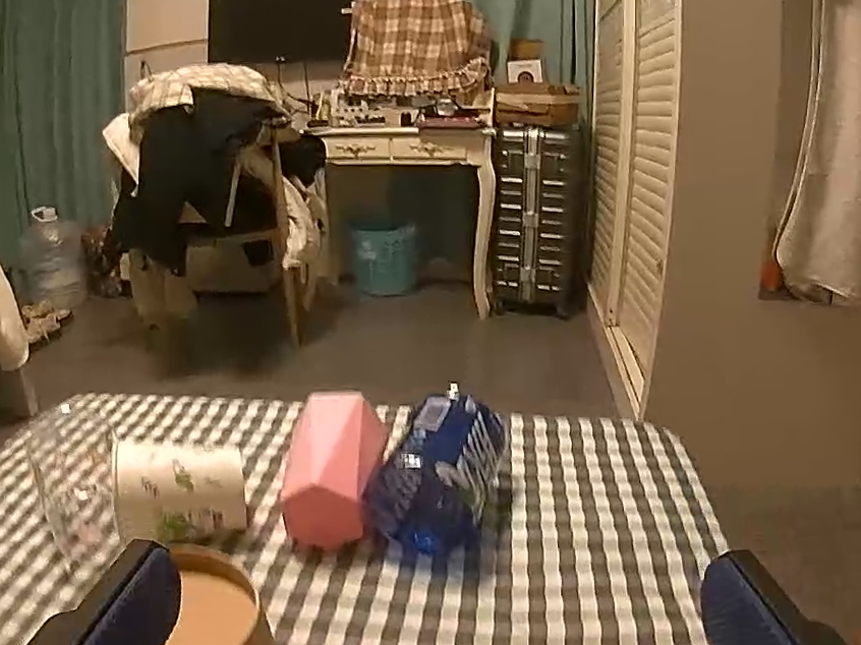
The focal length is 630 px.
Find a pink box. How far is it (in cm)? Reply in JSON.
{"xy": [339, 440], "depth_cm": 38.5}
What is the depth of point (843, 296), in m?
1.059
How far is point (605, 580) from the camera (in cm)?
34.0
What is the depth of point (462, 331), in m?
2.231
